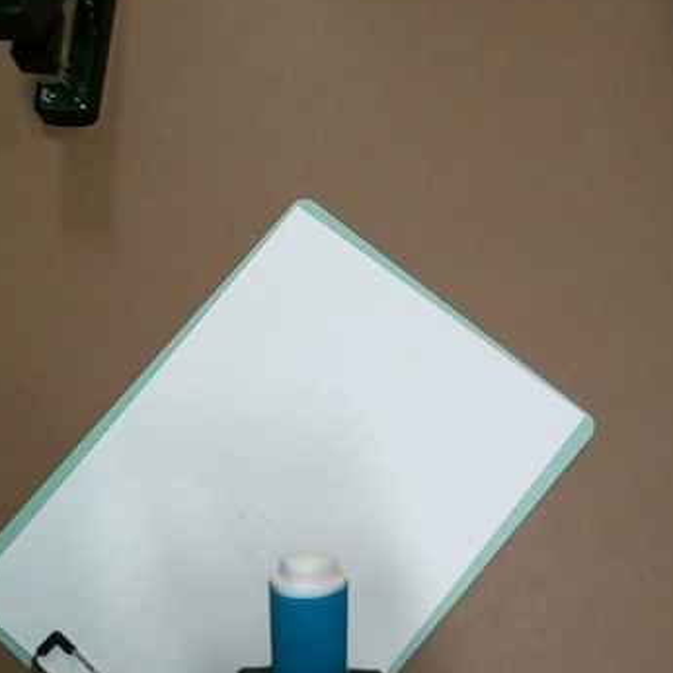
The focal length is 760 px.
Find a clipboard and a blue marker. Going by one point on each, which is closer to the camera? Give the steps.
Clipboard: pixel (326, 410), depth ≈ 43.1 cm
Blue marker: pixel (309, 582), depth ≈ 14.8 cm
Compare the depths: 14.8 < 43.1
Closer: blue marker
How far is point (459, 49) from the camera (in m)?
0.47
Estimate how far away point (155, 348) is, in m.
0.45
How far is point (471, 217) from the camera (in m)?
0.45
